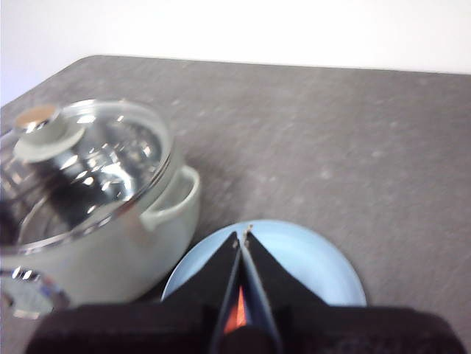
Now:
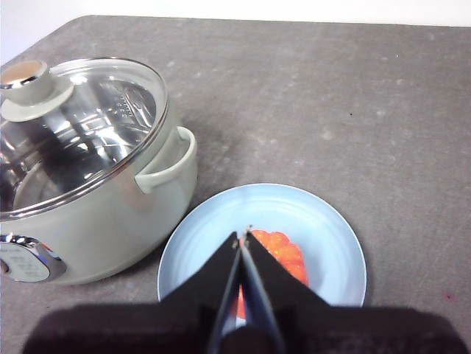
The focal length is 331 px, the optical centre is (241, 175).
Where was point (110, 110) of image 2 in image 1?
[117, 146]
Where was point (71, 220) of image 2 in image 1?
[77, 256]
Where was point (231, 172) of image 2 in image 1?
[232, 208]
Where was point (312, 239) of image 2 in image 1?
[312, 278]
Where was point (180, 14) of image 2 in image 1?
[185, 56]
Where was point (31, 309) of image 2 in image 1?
hidden
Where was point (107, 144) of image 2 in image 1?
[112, 180]
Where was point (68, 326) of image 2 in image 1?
on the gripper
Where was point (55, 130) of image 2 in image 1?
[63, 166]
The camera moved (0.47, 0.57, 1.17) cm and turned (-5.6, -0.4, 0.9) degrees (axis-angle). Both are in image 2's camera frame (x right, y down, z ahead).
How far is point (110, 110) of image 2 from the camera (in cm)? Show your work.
In image 1: (117, 146)
Lens distortion: small
Without the rotation = (117, 146) rotated by (5.6, 0.4, -0.9) degrees = (117, 115)
Parallax in x = 117 − 110 = 7 px, too small to triangulate
Depth by eye ≈ 42.7 cm
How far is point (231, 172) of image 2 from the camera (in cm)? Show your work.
In image 1: (232, 208)
Lens distortion: small
Without the rotation = (232, 208) rotated by (5.6, 0.4, -0.9) degrees = (235, 176)
Parallax in x = 235 − 231 = 4 px, too small to triangulate
Depth by eye ≈ 44.3 cm
